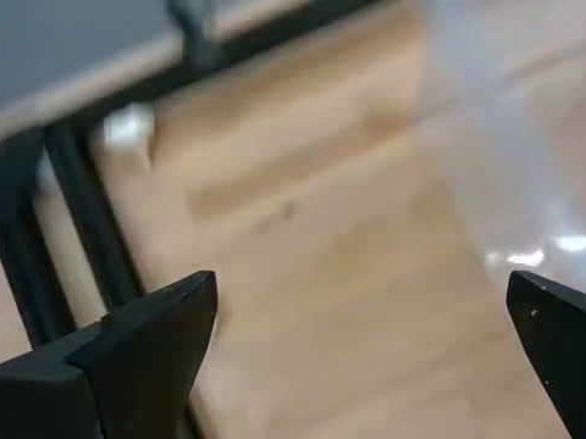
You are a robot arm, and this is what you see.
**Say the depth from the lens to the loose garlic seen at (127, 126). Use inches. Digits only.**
11.2

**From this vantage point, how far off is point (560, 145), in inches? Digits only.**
10.4

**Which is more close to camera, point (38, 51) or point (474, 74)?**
point (474, 74)

